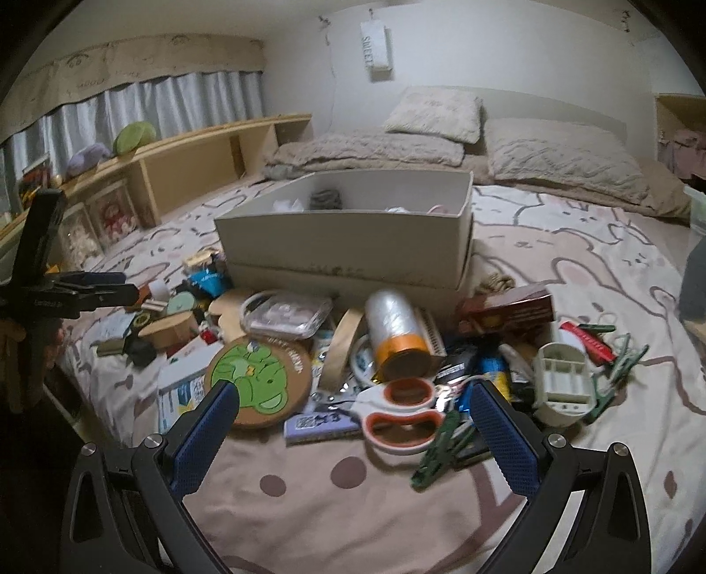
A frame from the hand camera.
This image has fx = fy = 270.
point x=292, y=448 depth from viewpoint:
7 inches
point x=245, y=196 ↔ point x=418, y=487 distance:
40 inches
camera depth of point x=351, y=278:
11 inches
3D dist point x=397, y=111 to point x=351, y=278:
40 inches
